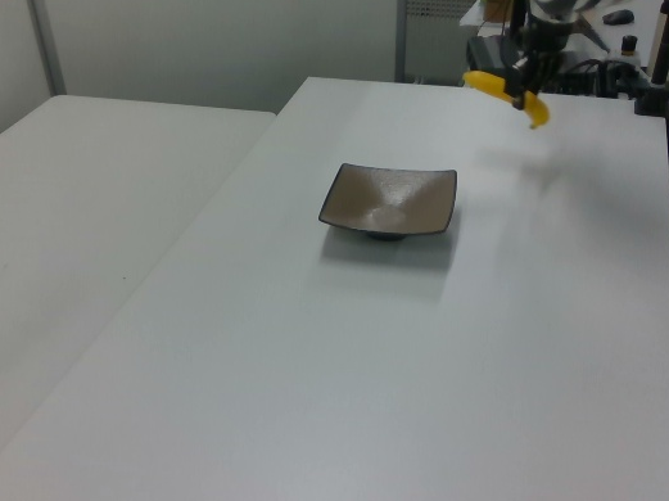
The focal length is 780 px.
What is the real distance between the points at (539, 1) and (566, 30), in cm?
16.6
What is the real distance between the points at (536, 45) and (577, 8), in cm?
16.4
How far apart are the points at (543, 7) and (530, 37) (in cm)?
15.9
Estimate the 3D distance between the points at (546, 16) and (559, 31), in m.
0.038
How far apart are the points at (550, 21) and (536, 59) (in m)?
0.072
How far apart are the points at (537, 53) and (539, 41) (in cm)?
2.5
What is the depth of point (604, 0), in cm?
118.1
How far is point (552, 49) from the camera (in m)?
1.338
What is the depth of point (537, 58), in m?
1.366
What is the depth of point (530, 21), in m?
1.335
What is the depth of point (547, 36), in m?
1.324
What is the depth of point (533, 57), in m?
1.357
